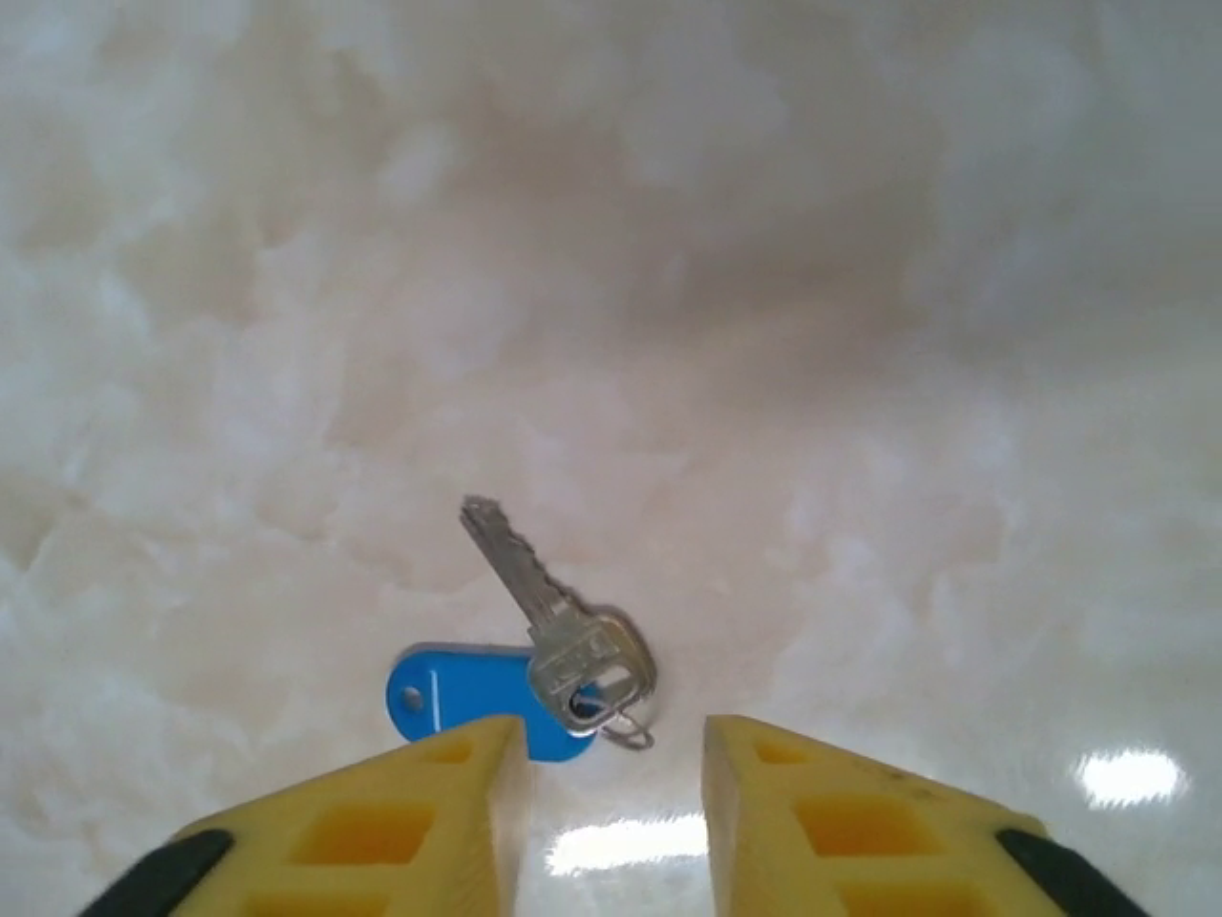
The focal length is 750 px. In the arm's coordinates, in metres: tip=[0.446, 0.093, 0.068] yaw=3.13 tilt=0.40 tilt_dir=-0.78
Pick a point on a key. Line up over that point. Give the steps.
Key: at (583, 665)
Going straight down, the gripper lands at: (697, 598)
Offset right in the image: about -0.024 m
Offset up in the image: about -0.017 m
Image right, in the arm's axes = (cos(yaw), sin(yaw)) = (cos(3.13), sin(3.13)) = (-1.000, 0.012)
Image up, in the arm's axes = (-sin(yaw), cos(yaw)) = (-0.012, -1.000)
Move = offset right * image right + offset up * image up = -0.024 * (-1.000, 0.012) + (-0.017) * (-0.012, -1.000) = (0.024, 0.017) m
Goal = tip + move = (0.446, 0.093) + (0.024, 0.017) = (0.470, 0.110) m
Distance to move = sqrt(0.024^2 + 0.017^2) = 0.029 m
Lined up to begin with (within 0.02 m)? 0.029 >= 0.02, so no
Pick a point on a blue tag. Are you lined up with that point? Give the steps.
Blue tag: at (447, 698)
Going straight down, the gripper lands at: (697, 598)
Offset right in the image: about -0.055 m
Offset up in the image: about -0.028 m
Image right, in the arm's axes = (cos(yaw), sin(yaw)) = (cos(3.13), sin(3.13)) = (-1.000, 0.012)
Image up, in the arm's axes = (-sin(yaw), cos(yaw)) = (-0.012, -1.000)
Move = offset right * image right + offset up * image up = -0.055 * (-1.000, 0.012) + (-0.028) * (-0.012, -1.000) = (0.055, 0.027) m
Goal = tip + move = (0.446, 0.093) + (0.055, 0.027) = (0.501, 0.120) m
Distance to move = sqrt(0.055^2 + 0.027^2) = 0.061 m
Lined up (within 0.02 m)? 0.061 >= 0.02, so no
